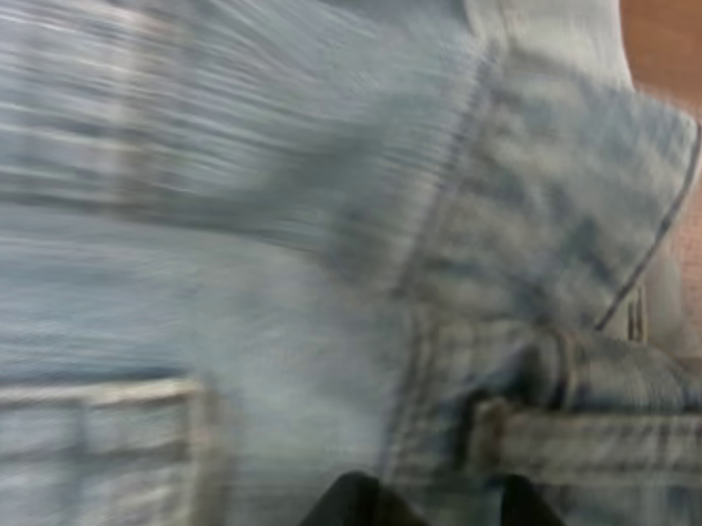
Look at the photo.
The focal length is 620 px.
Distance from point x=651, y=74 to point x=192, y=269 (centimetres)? They're about 12.1 centimetres apart.
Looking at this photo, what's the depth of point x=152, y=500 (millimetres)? It's roughly 127 millimetres from the lens.
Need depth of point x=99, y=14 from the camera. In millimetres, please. About 122 millimetres from the camera.
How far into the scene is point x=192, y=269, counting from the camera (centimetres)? The camera is 12.8 centimetres from point x=192, y=269.
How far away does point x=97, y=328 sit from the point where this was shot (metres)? The camera is 0.125 metres from point x=97, y=328.
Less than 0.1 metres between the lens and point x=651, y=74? No.
